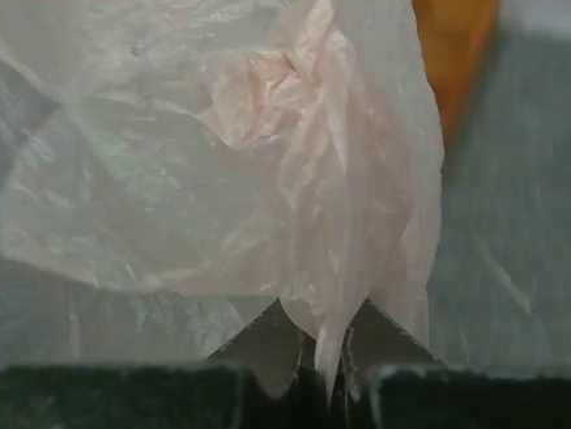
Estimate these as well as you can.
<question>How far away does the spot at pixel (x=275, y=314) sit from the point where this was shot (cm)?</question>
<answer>Approx. 9.9 centimeters.</answer>
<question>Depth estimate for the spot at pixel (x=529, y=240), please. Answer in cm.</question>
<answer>Approx. 45.2 centimeters.</answer>
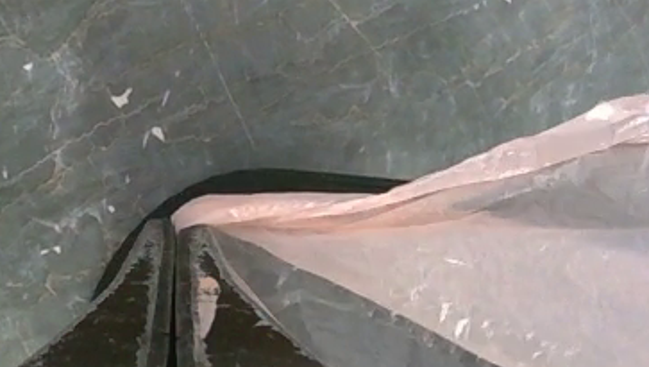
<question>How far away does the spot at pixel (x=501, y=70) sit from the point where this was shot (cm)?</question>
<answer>Approx. 49.1 centimeters.</answer>
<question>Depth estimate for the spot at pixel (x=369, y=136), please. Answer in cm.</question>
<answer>Approx. 43.9 centimeters.</answer>
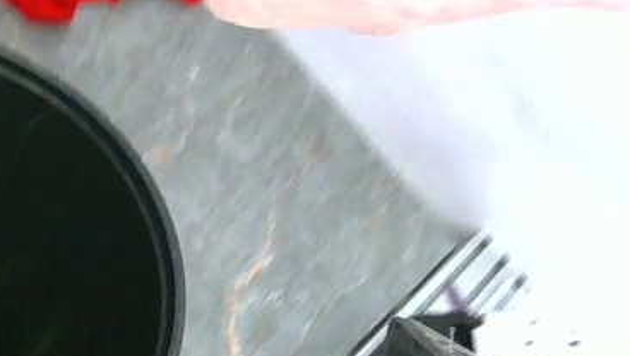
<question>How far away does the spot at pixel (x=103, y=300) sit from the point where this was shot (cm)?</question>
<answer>Approx. 36.6 centimeters.</answer>
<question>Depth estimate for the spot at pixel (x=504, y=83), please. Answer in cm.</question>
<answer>Approx. 83.0 centimeters.</answer>
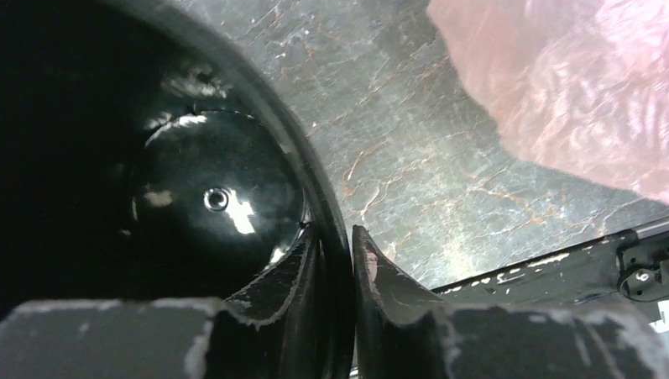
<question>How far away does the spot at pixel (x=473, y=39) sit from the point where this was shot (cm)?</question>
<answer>Approx. 35.5 centimeters.</answer>
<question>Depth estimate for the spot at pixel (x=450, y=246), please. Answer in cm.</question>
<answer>Approx. 39.3 centimeters.</answer>
